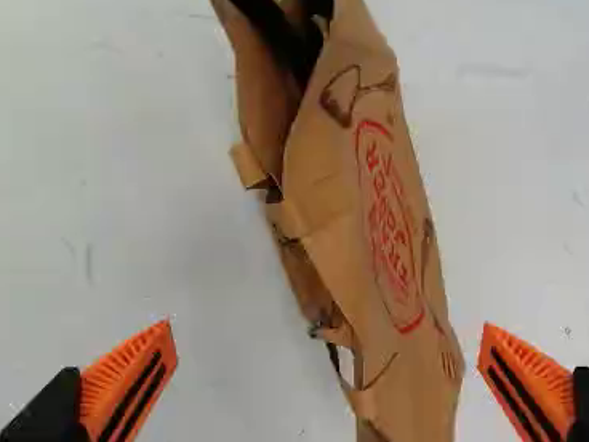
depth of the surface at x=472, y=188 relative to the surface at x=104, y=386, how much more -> roughly 0.365 m
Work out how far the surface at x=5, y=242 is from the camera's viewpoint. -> roughly 0.515 m
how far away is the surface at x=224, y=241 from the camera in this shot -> roughly 0.511 m
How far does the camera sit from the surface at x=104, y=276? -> roughly 0.519 m
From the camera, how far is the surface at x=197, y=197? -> roughly 0.505 m
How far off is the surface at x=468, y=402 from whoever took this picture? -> roughly 0.537 m
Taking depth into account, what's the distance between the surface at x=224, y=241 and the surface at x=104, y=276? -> roughly 0.162 m
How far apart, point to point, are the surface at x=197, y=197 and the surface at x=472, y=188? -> roughly 0.362 m
